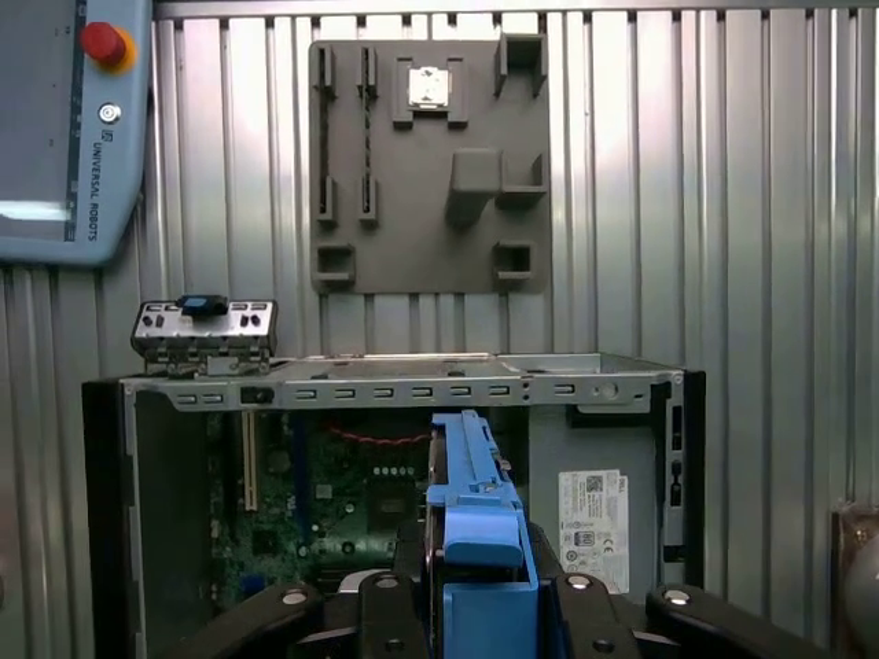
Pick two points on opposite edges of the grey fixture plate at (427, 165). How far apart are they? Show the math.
Actual size ≈ 21.6 cm
Opposite edges: (427, 40), (430, 291)
Apparent size = √((430 − 427)² + (291 − 40)²) = 251 px
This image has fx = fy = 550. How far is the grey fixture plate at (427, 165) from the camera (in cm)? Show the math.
Depth = focal length × actual size ÷ apparent size = 550 × 21.6 ÷ 251 = 47.3 cm
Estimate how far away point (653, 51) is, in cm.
47.8
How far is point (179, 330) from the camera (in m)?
0.347
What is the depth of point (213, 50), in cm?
47.0
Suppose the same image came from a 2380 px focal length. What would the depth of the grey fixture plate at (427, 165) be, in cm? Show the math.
Depth = focal length × actual size ÷ apparent size = 2380 × 21.6 ÷ 251 = 204.8 cm
